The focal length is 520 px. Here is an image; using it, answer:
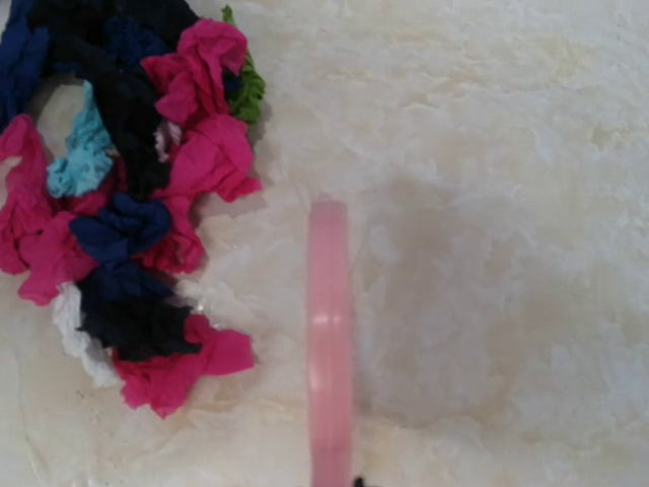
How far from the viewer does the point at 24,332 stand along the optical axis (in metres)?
0.268

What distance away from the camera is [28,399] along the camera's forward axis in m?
0.256

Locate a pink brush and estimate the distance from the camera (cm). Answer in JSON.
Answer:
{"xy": [329, 335], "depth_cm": 11.1}

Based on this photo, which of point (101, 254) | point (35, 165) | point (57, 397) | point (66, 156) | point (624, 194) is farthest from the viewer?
point (624, 194)

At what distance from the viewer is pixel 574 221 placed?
32.0cm

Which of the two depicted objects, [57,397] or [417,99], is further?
[417,99]

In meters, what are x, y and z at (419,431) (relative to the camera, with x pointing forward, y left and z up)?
(0.269, -0.054, -0.102)

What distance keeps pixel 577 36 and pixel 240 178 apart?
30.3 centimetres

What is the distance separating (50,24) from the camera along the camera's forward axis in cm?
30.2

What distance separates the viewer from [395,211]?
0.311 m

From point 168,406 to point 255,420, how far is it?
1.80 inches

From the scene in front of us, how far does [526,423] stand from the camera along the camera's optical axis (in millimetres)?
274

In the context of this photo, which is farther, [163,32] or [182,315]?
[163,32]

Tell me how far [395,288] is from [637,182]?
201 millimetres

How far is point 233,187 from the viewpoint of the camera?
28.1 centimetres

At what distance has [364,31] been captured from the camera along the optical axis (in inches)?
14.09

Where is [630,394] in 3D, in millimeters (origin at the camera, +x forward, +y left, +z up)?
(283, -191, -93)

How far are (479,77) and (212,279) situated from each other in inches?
9.15
